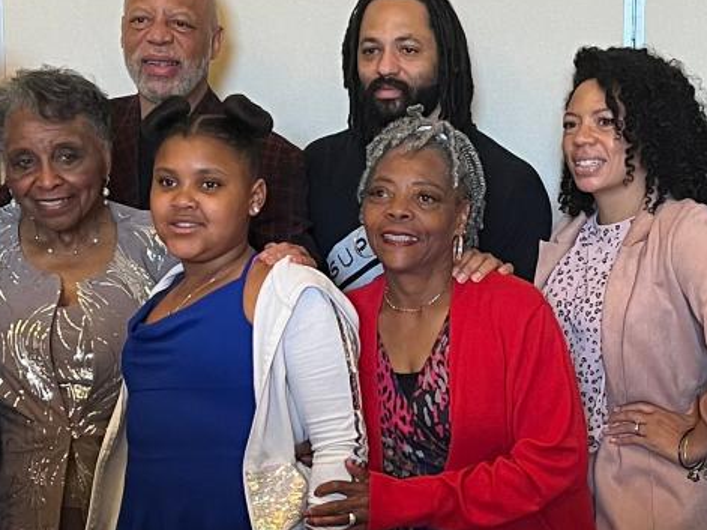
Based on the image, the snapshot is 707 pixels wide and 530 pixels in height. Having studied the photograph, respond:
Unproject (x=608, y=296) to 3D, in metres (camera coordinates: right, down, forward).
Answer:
(0.52, 0.06, 2.47)

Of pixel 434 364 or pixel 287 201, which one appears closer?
pixel 434 364

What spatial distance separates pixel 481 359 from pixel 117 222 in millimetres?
895

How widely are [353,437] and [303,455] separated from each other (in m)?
0.11

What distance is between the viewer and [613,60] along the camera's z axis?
2.54m

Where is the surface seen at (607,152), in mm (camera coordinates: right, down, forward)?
(522, -232, 2489)

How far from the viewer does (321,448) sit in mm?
2228

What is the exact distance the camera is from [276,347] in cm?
218

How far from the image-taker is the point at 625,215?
256 cm

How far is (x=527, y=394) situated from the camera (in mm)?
2266

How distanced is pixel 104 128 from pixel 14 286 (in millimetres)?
380

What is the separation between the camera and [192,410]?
7.43 feet

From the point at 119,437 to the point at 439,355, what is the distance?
68 centimetres

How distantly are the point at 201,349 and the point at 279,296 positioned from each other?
0.18 m

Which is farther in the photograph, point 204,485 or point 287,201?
point 287,201

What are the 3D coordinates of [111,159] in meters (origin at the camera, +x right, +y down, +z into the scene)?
(-0.55, -0.24, 2.86)

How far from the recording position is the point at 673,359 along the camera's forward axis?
2.45 m

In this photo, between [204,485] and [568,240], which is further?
[568,240]

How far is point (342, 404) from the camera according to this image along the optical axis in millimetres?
2214

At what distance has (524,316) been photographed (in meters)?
2.28

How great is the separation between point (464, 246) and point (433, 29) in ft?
2.35
